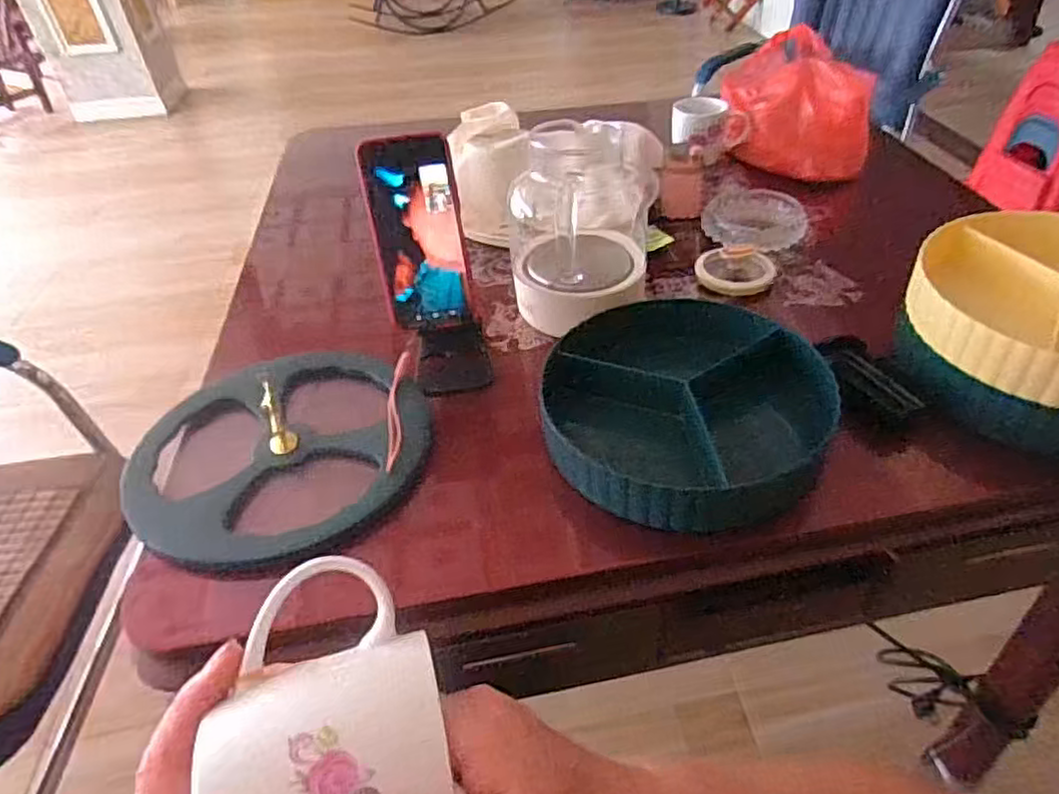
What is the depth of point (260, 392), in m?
0.543
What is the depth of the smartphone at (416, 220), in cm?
59.7
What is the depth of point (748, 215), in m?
0.853
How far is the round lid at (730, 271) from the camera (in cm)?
78.0
